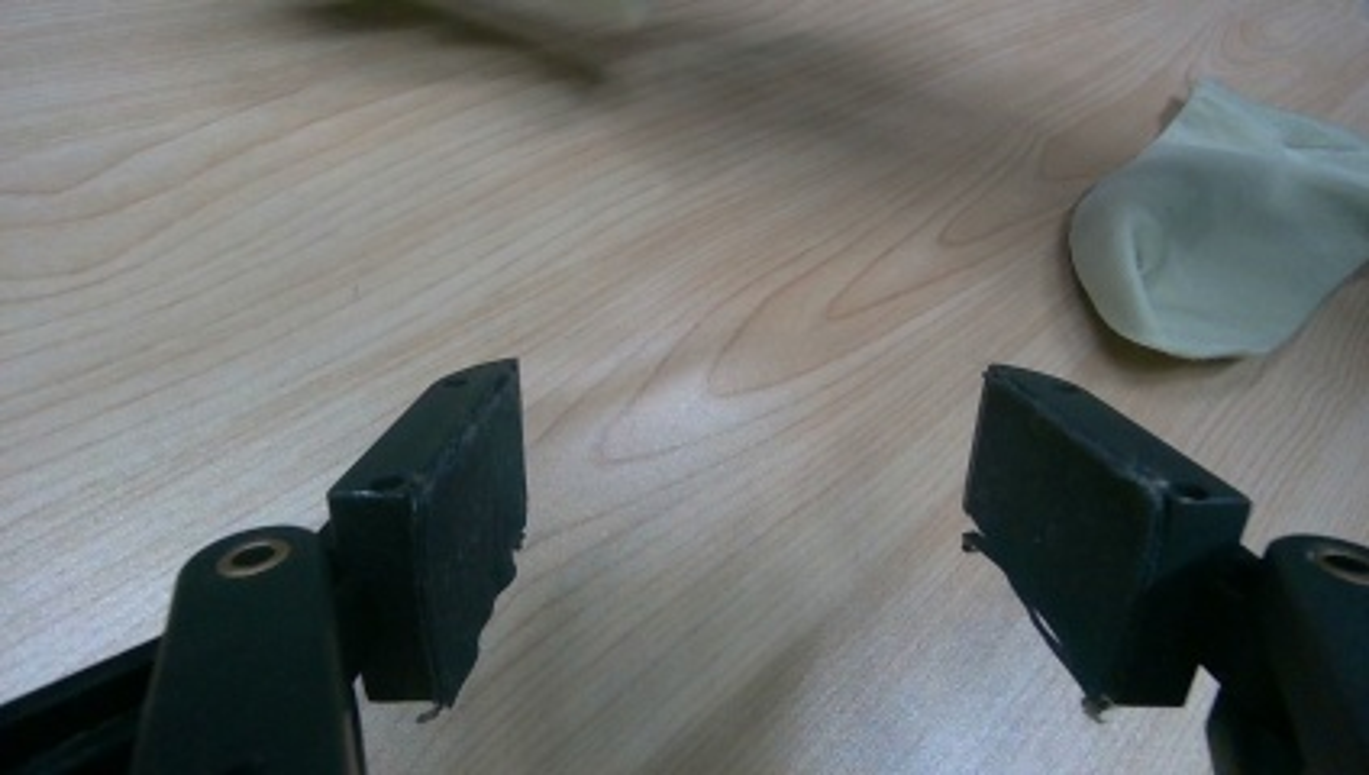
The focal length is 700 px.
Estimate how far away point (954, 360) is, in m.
0.166
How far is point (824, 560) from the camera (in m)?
0.129
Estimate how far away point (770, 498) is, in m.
0.135
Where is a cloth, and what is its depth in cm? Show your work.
Location: (1218, 234)
Endpoints: (1154, 147), (1313, 312)
Apparent size = sqrt((1313 - 1154)**2 + (312 - 147)**2) = 229 px
Actual size ~ 7.2 cm
Depth = focal length * actual size / apparent size = 700 * 7.2 / 229 = 22.0 cm
